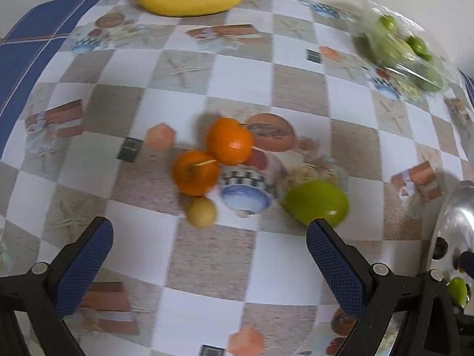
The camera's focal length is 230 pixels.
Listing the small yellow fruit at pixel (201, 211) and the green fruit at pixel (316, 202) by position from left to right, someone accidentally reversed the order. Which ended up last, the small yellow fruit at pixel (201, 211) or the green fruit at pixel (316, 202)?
the small yellow fruit

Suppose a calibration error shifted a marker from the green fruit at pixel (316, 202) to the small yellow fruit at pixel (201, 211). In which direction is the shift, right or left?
left

